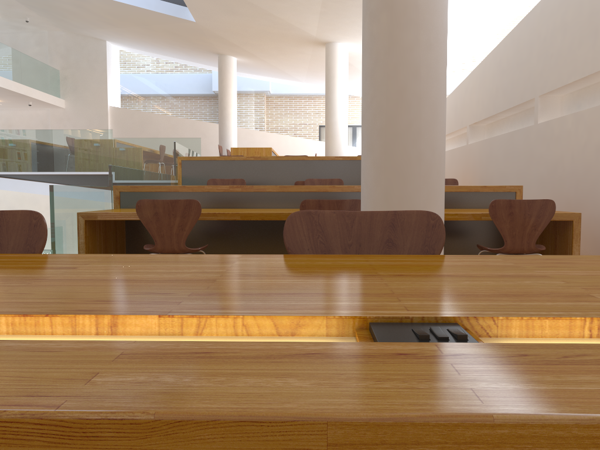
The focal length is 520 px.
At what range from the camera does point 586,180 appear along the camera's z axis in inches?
161

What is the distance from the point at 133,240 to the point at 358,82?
383 inches

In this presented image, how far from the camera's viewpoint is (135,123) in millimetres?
13850

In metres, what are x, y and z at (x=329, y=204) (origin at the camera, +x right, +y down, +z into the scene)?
(0.17, -0.12, 3.03)

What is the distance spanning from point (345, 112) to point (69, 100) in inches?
321

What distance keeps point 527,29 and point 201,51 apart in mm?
8473

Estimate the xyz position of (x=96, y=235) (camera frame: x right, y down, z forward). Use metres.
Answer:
(-1.37, 0.07, 3.50)

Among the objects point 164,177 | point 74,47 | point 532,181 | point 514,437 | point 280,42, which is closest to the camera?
point 514,437

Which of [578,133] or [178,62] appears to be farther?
[178,62]

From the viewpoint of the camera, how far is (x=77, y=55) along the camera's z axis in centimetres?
1364

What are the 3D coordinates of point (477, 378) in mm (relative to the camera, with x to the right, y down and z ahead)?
(122, 105, 355)

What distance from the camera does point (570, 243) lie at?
3.29m

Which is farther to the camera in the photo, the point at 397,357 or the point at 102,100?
the point at 102,100

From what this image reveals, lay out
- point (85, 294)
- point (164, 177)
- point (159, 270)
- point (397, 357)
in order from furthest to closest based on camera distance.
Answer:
1. point (164, 177)
2. point (159, 270)
3. point (85, 294)
4. point (397, 357)

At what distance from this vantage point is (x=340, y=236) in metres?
1.27

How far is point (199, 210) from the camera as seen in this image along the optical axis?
3.07m

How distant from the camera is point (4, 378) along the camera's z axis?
36 centimetres

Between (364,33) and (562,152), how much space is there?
2710 millimetres

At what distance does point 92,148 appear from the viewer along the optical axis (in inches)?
372

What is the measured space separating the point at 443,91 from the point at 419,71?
18 cm

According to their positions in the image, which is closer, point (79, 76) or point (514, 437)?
point (514, 437)

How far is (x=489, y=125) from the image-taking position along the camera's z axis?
694cm

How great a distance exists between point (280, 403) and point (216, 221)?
3769mm
